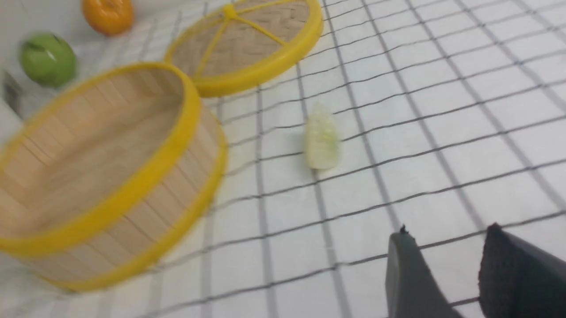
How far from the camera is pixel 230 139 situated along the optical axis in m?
0.408

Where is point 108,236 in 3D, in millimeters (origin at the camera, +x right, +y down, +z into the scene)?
(-138, 53, 304)

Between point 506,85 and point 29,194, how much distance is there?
0.461 m

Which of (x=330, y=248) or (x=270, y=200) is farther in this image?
(x=270, y=200)

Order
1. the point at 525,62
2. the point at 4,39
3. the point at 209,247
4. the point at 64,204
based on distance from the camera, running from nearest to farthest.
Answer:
the point at 209,247 → the point at 525,62 → the point at 64,204 → the point at 4,39

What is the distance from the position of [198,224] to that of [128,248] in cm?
5.6

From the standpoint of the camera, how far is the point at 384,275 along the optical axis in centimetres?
24.9

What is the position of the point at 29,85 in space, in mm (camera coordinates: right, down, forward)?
(-447, -139, 688)

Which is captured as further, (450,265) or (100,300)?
(100,300)

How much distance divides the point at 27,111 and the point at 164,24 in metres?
0.261

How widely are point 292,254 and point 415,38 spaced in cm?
27.9

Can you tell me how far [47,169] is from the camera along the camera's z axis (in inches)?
17.15

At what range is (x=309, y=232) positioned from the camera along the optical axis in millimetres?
293

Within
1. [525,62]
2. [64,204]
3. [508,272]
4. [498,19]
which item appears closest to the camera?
[508,272]

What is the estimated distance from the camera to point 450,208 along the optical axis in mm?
266

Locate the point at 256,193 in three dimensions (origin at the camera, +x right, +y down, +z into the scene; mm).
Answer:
(-29, 23, 340)

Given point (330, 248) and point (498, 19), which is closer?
point (330, 248)

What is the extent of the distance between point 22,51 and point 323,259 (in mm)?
582

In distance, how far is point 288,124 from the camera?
1.285ft

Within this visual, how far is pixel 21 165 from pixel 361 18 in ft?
1.381

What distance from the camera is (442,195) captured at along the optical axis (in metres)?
0.274

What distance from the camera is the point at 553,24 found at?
1.232 feet

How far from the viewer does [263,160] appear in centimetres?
36.6
